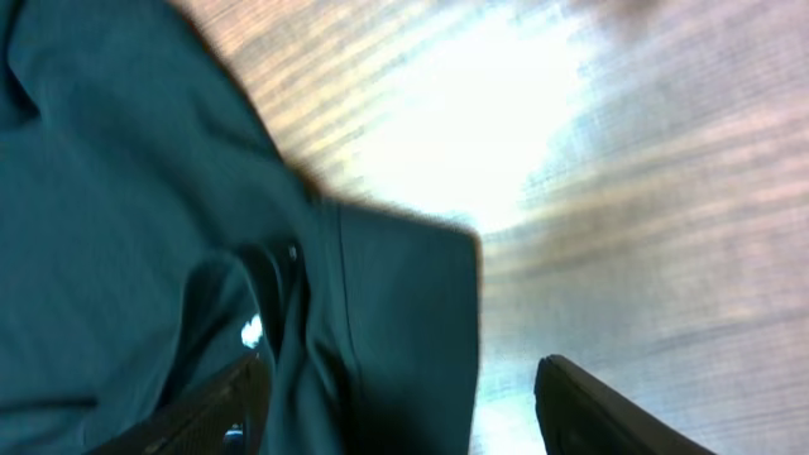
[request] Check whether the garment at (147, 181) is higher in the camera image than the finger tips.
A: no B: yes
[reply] B: yes
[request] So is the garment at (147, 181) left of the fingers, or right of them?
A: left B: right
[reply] A: left
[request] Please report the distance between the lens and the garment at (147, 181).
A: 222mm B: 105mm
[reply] A: 222mm
